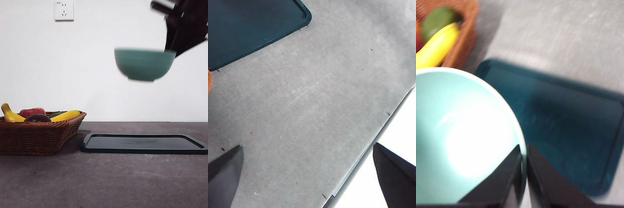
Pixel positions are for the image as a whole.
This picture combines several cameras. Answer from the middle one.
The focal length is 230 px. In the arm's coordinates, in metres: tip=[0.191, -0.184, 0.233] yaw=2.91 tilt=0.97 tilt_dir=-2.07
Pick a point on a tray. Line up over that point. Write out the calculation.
Tray: at (229, 14)
Spot straight below the gripper: (249, 203)
Offset right in the image ≈ -0.078 m
Offset up in the image ≈ 0.299 m
Image right, in the arm's axes = (cos(yaw), sin(yaw)) = (cos(2.91), sin(2.91)) = (-0.973, 0.230)
Image up, in the arm's axes = (-sin(yaw), cos(yaw)) = (-0.230, -0.973)
Move = offset right × image right + offset up × image up = -0.078 × (-0.973, 0.230) + 0.299 × (-0.230, -0.973) = (0.007, -0.309) m
Target = tip + move = (0.191, -0.184) + (0.007, -0.309) = (0.198, -0.493) m
Distance to move = √(0.007² + (-0.309)²) = 0.309 m
Lined up before moving (within 0.02 m)? 0.309 ≥ 0.02, so no
